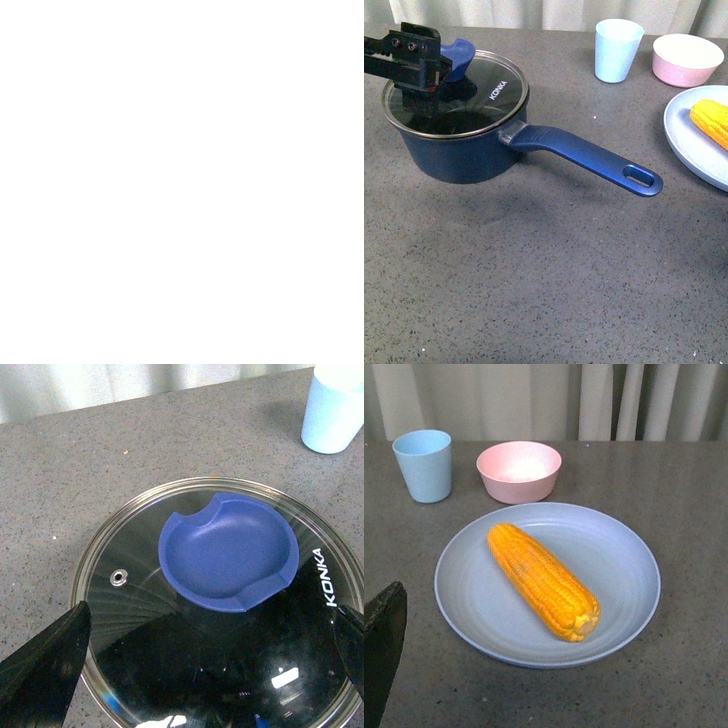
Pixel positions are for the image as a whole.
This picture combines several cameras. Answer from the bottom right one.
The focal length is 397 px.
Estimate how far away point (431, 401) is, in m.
0.708
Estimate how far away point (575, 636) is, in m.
0.346
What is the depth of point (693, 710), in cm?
31.0
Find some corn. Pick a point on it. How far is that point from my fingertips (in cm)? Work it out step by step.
Where the fingertips would meet: at (567, 591), depth ≈ 10.0 cm
Corn: at (542, 579), depth ≈ 36.5 cm
Ahead = object depth - fingertip depth = 36.5 - 10.0 = 26.5 cm
Right of the fingertips ≈ -0.1 cm
Down from the fingertips ≈ 4.9 cm
Total distance = sqrt(ahead^2 + right^2 + down^2) = sqrt(26.5^2 + (-0.1)^2 + 4.9^2) = 26.9 cm
